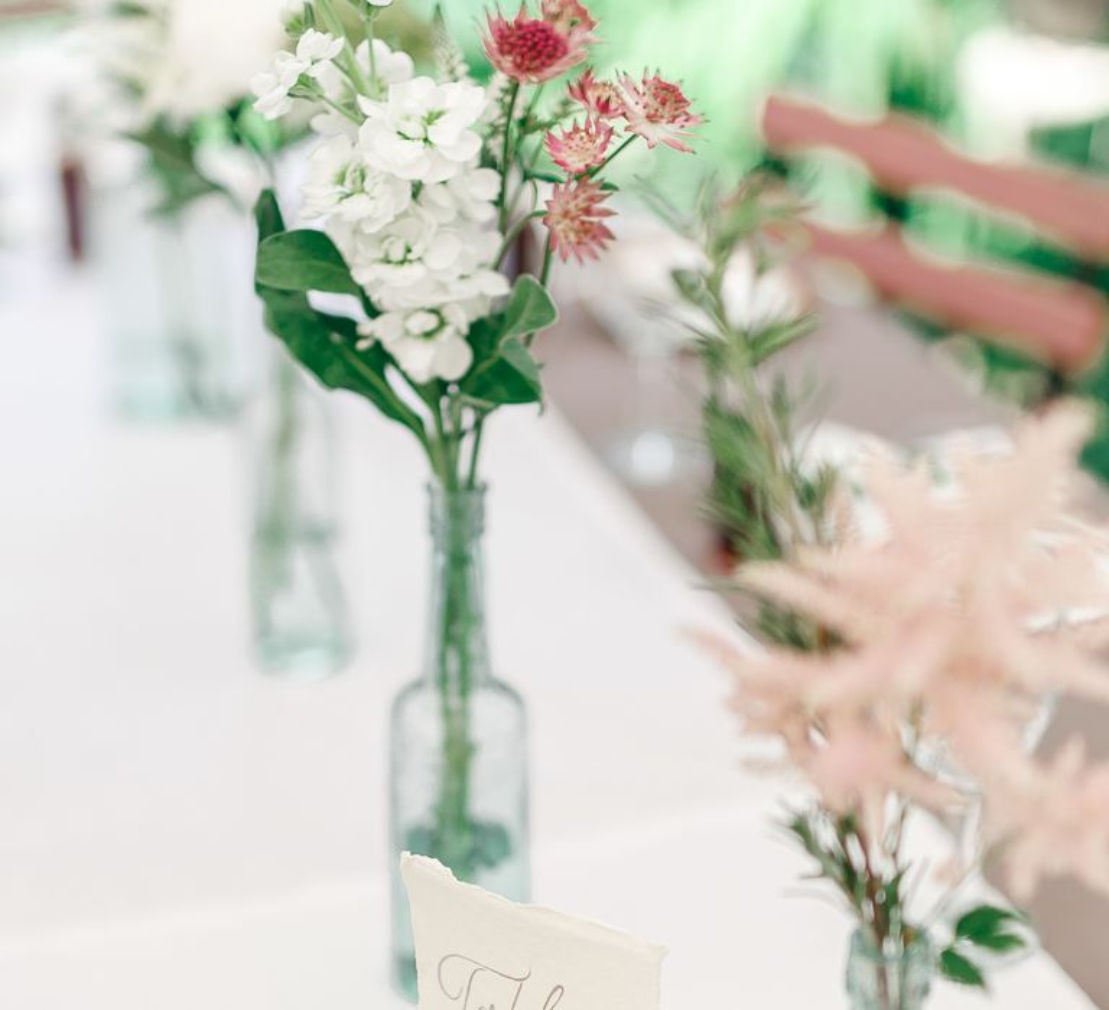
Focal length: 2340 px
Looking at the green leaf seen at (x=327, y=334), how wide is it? 2 cm
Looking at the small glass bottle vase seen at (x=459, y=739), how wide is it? 4 cm
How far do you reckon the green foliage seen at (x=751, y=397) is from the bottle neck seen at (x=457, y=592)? 12 cm
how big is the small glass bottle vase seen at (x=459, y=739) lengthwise 15 cm
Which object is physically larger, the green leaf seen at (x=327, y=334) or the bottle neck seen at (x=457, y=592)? The green leaf
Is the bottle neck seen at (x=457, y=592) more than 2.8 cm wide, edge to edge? No
